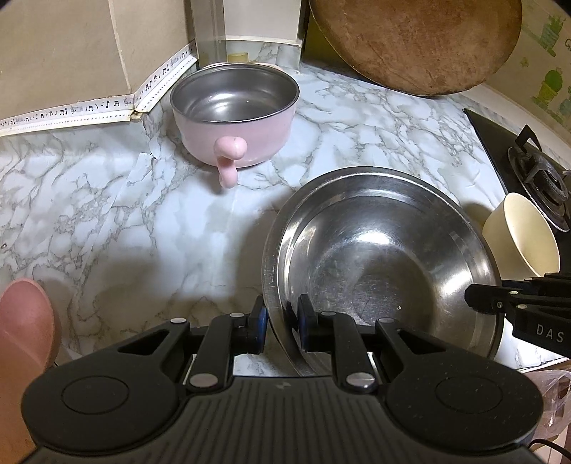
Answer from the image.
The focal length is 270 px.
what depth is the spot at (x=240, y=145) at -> 17.8cm
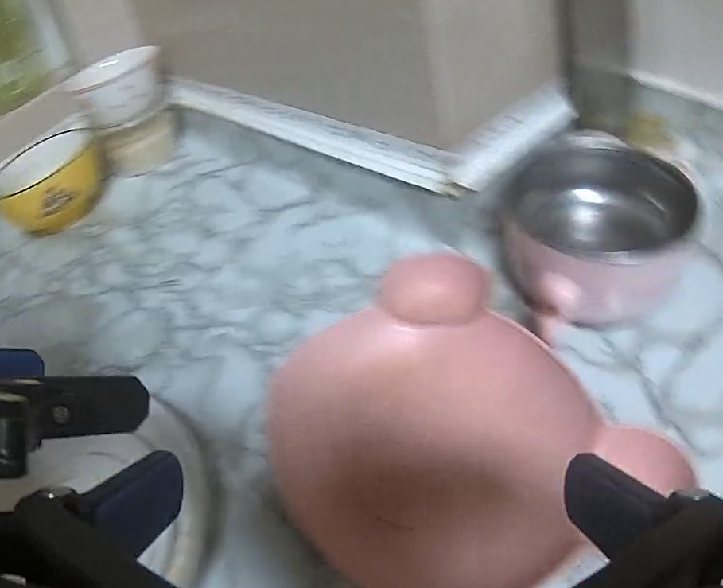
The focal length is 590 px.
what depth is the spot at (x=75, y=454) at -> 33.5cm
